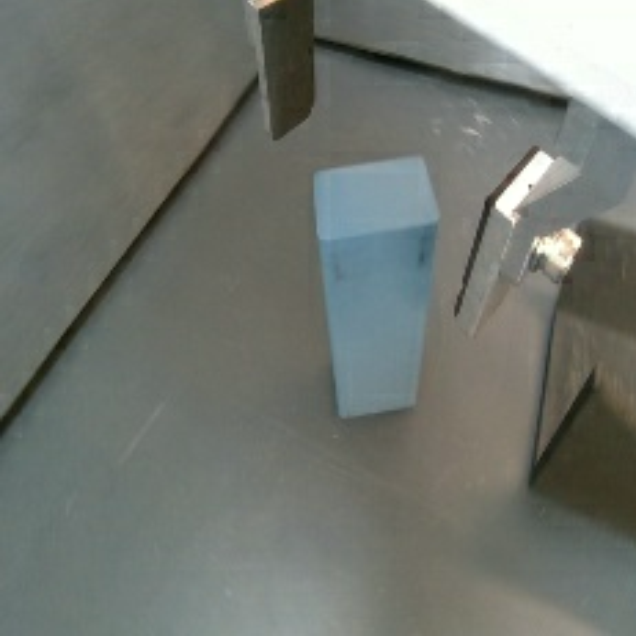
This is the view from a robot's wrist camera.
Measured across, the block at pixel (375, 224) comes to 3.8 cm.
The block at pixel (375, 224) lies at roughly 14.1 cm from the camera.
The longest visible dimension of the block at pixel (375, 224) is 10.0 cm.
